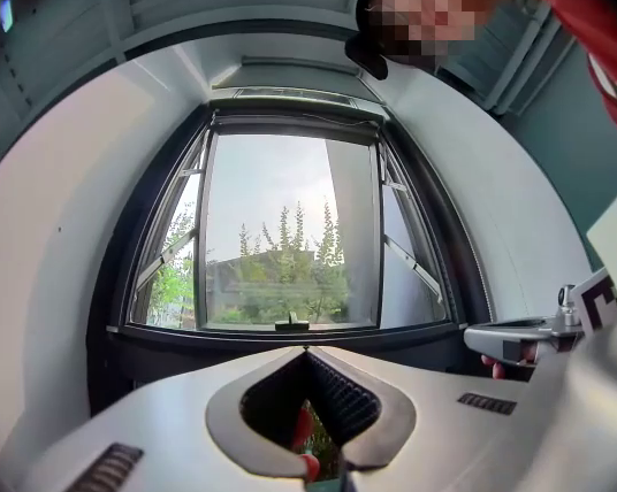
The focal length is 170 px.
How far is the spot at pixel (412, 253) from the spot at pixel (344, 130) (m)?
0.53 meters

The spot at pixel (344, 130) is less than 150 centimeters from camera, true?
Yes

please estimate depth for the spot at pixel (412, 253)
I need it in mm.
491 millimeters

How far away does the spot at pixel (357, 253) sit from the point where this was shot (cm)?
66 centimeters

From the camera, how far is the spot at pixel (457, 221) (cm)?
35 centimeters

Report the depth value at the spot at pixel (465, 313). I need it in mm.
279 millimeters

